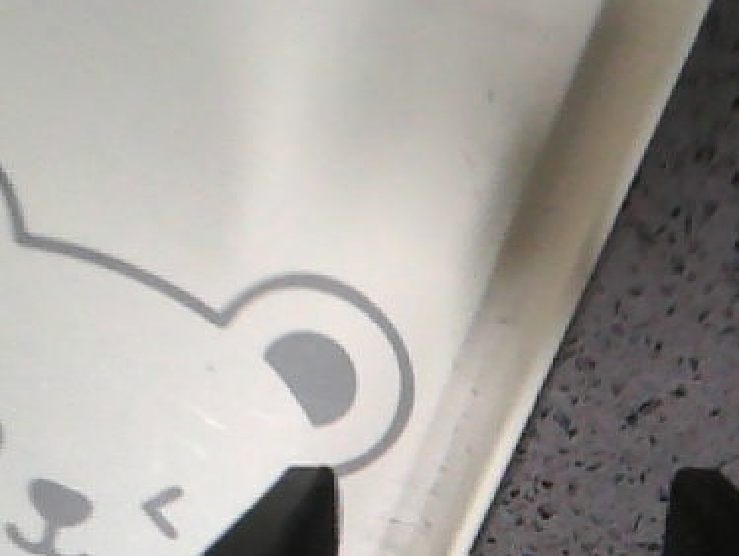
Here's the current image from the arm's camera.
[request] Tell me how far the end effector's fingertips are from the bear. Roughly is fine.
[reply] roughly 8 cm
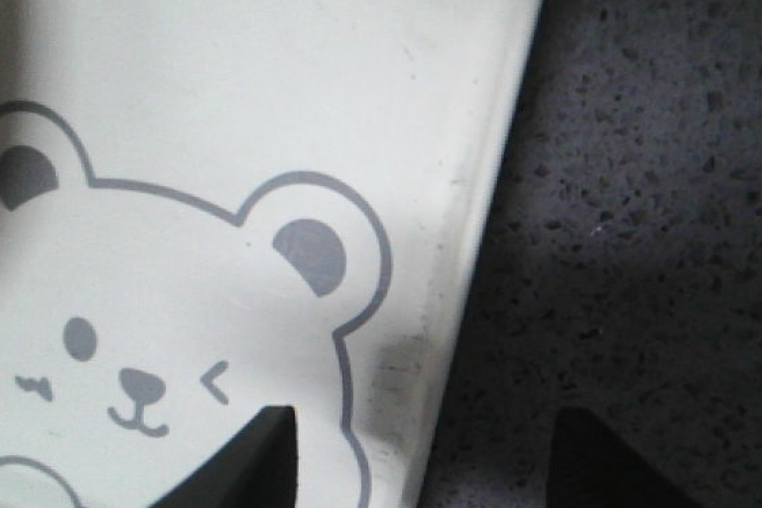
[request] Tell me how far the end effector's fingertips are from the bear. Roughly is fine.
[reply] roughly 7 cm
